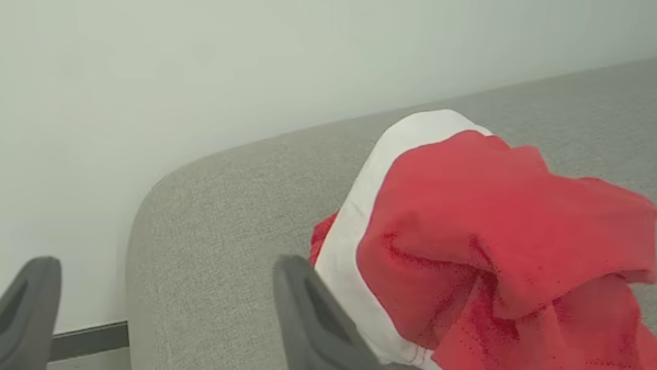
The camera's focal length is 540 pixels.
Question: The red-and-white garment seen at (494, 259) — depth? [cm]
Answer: 20

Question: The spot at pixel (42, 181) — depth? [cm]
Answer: 55

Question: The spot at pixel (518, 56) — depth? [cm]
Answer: 63

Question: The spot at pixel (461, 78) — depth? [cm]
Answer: 62

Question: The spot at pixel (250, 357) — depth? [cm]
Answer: 30

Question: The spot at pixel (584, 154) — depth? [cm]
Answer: 42

